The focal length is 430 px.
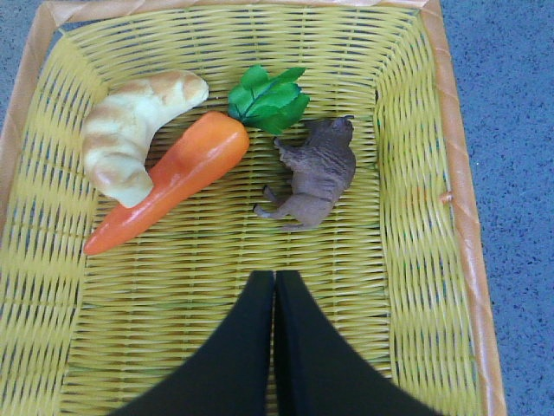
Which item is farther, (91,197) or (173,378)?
(91,197)

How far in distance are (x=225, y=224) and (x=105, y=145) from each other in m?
0.10

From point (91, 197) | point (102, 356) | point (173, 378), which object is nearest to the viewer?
point (173, 378)

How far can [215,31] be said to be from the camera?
0.32 metres

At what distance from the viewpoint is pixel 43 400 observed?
0.878ft

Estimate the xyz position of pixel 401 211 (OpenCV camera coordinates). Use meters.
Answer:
(0.087, 0.010, 0.294)

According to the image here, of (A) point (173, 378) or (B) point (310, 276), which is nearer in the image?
(A) point (173, 378)

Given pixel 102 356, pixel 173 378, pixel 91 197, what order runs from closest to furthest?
pixel 173 378, pixel 102 356, pixel 91 197

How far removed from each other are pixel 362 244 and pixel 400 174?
5.6 centimetres

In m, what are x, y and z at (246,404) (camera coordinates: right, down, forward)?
(-0.004, 0.029, 0.060)

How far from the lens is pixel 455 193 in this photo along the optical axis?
10.15 inches

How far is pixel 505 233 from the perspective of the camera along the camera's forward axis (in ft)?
1.03

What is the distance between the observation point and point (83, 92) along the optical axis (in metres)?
0.32

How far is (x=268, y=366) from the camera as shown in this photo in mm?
105

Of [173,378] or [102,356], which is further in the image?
[102,356]

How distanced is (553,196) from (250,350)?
0.33 metres

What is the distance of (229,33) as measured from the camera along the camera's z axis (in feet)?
1.05

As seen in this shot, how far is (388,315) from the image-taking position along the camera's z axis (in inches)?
11.45

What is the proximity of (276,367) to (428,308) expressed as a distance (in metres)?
0.20

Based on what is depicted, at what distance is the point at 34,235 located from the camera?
27.4cm

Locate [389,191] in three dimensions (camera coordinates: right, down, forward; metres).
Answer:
(0.083, -0.004, 0.308)

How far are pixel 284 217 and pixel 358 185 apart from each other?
6.1 cm

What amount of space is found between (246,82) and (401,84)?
0.372 ft
